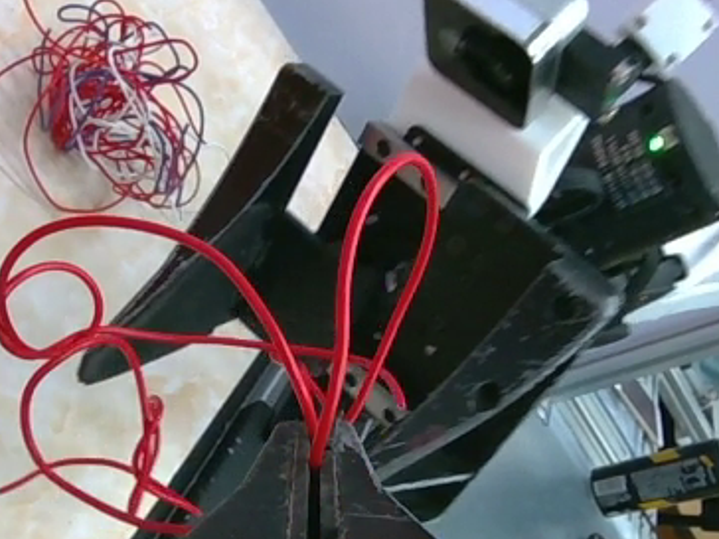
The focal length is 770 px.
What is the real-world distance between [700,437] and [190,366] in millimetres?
1109

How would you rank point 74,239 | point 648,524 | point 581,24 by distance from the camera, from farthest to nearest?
point 648,524
point 74,239
point 581,24

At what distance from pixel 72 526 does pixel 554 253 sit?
26.2 centimetres

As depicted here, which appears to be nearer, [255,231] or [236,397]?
[255,231]

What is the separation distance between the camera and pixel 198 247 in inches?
9.42

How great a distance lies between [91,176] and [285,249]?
0.732 feet

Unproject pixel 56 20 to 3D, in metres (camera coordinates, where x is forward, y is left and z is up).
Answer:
(0.478, 0.187, 0.153)

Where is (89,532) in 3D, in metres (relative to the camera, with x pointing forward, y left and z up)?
(0.359, 0.132, -0.128)

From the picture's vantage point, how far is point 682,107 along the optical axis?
0.910 ft

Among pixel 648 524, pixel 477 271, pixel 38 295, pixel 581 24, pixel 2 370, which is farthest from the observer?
pixel 648 524

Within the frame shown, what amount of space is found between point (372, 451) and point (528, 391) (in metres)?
0.05

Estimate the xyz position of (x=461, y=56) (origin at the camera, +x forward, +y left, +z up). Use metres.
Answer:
(0.235, -0.029, 0.062)

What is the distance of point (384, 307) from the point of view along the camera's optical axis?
0.898ft

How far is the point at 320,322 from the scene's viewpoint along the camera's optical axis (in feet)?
0.90

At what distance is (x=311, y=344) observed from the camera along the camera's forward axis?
0.28 meters

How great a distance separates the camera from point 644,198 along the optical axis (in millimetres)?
281

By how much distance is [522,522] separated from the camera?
27.98 inches

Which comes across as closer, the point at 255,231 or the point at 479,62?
the point at 479,62

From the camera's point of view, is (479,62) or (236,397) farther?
(236,397)

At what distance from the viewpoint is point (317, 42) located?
762 millimetres

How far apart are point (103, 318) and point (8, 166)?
9.5 cm

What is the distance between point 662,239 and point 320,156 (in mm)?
428

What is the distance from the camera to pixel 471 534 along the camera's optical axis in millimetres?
632
